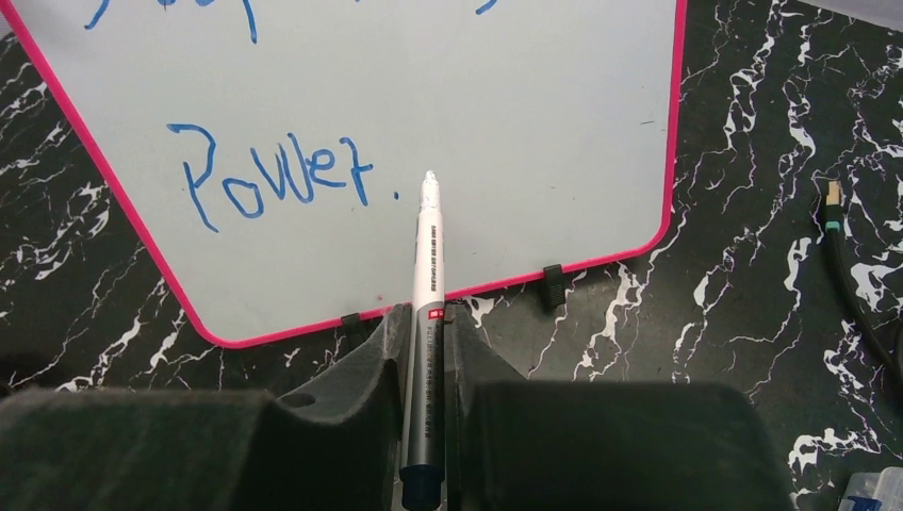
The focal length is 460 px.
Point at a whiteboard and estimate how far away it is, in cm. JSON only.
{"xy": [267, 114], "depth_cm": 26.0}
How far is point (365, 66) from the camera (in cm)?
25.2
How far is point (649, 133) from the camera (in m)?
0.289
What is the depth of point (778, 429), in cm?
31.9
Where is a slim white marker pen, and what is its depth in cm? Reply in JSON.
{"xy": [422, 473], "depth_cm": 9.8}
